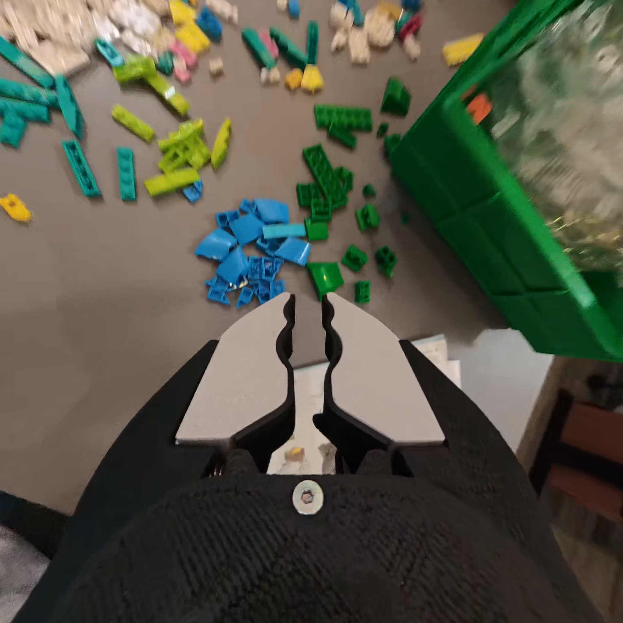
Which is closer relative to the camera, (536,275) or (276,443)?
(276,443)

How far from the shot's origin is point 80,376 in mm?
156

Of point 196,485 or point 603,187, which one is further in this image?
point 603,187

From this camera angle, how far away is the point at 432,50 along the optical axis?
24.3 centimetres

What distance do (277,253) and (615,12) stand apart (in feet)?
1.040

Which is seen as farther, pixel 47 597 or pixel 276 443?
pixel 276 443

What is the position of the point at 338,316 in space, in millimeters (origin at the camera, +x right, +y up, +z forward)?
(11, -2, 108)

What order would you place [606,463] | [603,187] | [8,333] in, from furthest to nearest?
[606,463] → [603,187] → [8,333]

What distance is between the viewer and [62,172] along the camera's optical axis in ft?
0.518

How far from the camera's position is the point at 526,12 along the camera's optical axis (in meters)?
0.120

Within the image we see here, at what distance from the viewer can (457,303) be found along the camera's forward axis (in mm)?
236

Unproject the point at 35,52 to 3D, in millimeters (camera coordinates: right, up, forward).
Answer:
(-158, 148, 152)

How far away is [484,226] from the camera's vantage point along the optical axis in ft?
0.579

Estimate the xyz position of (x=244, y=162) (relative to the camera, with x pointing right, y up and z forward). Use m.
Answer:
(-0.048, 0.106, 0.189)

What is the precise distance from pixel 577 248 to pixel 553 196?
44 millimetres

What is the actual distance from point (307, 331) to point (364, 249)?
0.080 meters

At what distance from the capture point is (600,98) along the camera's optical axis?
0.606 feet

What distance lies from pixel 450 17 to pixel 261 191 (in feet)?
0.851

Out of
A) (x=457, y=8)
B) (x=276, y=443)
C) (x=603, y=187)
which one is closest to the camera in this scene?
(x=276, y=443)

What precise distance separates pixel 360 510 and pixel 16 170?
0.237 meters

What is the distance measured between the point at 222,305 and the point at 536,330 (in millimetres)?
235

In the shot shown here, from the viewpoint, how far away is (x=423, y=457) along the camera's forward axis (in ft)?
0.197

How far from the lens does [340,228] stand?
8.19 inches
